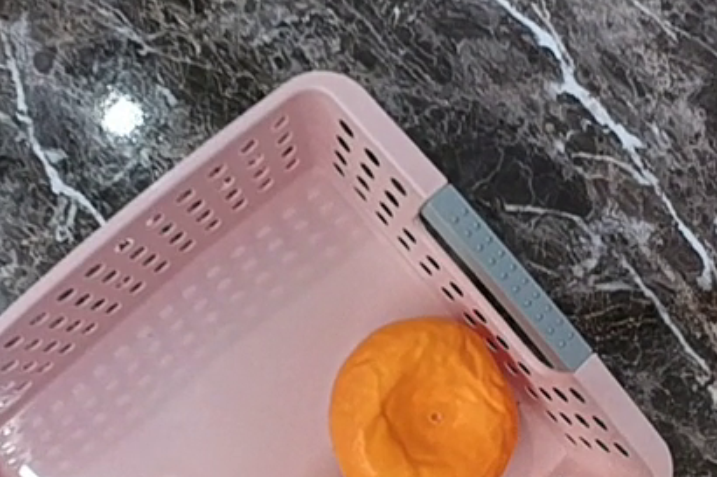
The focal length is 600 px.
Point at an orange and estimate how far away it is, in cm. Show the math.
Position in the image: (422, 400)
Opposite edges: (339, 462), (503, 380)
Span in pixels = √((503 - 339)² + (462 - 380)²) = 183 px
Real span ≈ 7.2 cm
Depth = focal length · real span / span in pixels = 600 · 7.2 / 183 = 23.6 cm
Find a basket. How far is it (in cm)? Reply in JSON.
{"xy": [177, 352], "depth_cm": 26.6}
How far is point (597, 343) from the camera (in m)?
0.28
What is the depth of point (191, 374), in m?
0.26
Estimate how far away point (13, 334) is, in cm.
19.5
